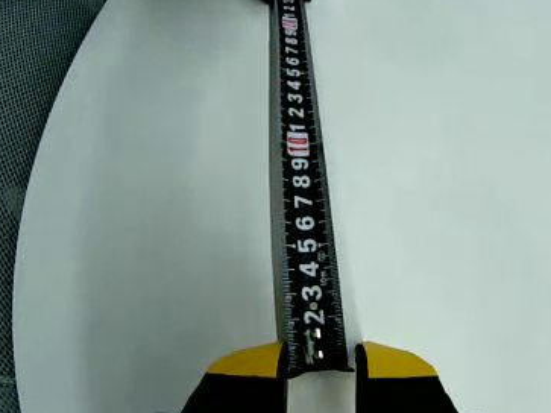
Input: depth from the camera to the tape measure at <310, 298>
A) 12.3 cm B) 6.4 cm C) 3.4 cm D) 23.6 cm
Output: A) 12.3 cm
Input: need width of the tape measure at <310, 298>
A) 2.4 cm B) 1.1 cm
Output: A) 2.4 cm
